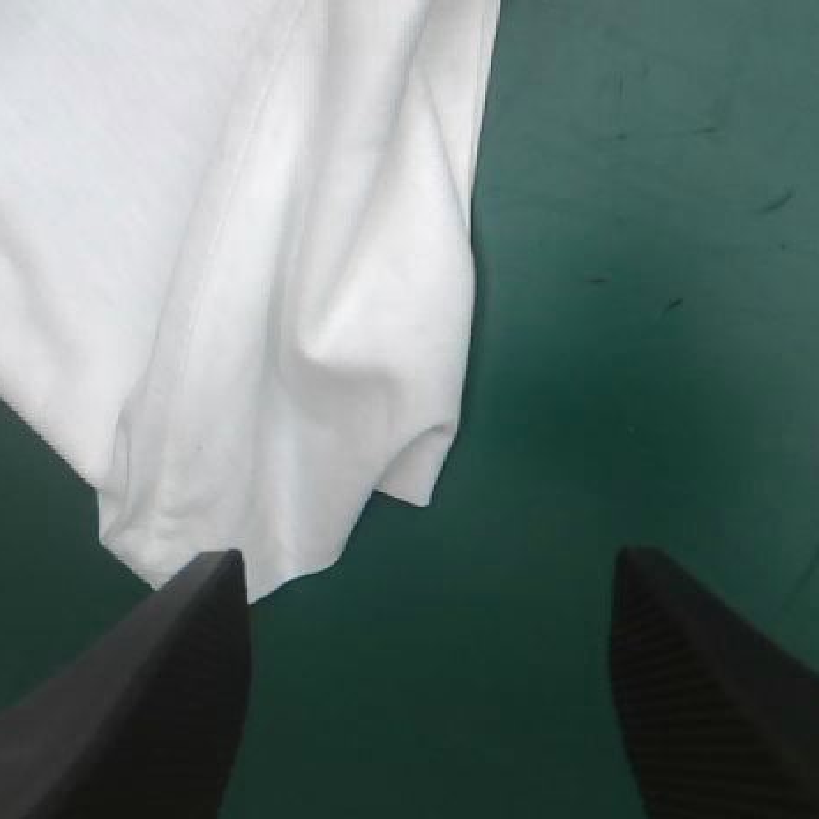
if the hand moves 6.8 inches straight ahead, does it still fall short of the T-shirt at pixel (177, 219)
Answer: nope
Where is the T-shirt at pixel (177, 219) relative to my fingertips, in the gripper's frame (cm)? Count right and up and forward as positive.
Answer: -6, 3, 13
